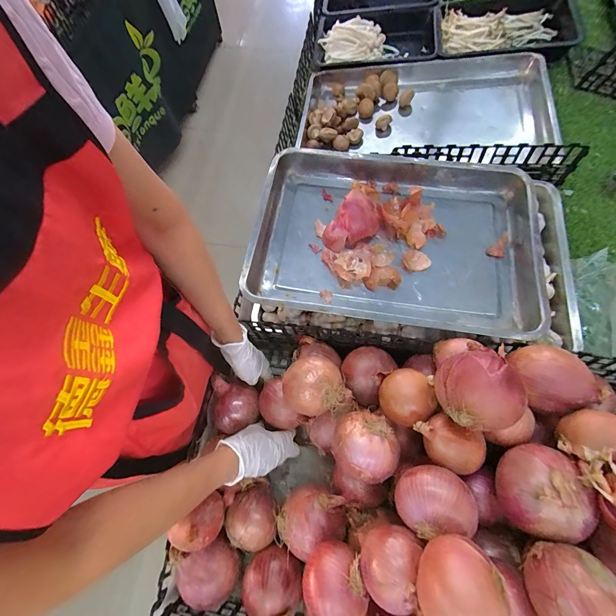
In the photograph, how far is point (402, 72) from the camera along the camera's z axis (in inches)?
33.74

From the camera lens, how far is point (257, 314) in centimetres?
66.2

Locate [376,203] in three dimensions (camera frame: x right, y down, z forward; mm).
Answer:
(133, -202, 609)

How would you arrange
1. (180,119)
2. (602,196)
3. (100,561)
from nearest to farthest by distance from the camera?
(100,561)
(602,196)
(180,119)

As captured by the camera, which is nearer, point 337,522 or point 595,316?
point 337,522

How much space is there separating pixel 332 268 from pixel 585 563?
481 millimetres

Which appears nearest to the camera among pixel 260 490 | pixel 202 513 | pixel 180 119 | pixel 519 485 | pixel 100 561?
pixel 100 561

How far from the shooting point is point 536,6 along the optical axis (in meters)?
0.791

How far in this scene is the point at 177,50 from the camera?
1.411 m

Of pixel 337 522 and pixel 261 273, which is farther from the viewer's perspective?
pixel 261 273

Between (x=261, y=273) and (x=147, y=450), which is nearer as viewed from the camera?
(x=147, y=450)

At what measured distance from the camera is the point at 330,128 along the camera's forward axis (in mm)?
827

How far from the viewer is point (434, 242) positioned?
0.596 meters

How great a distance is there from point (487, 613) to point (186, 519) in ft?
1.226

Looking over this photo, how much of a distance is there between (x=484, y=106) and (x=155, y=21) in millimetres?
1357

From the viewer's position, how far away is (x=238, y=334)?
0.505m

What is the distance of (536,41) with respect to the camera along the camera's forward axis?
771 mm

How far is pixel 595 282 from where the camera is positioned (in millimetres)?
570

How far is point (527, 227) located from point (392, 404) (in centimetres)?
40.6

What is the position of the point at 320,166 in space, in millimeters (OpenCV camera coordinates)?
(27, -295, 653)

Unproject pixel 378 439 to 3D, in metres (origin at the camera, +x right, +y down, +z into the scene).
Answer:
(0.096, 0.177, 0.425)

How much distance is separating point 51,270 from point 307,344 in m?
0.416

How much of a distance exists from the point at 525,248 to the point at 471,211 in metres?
0.120
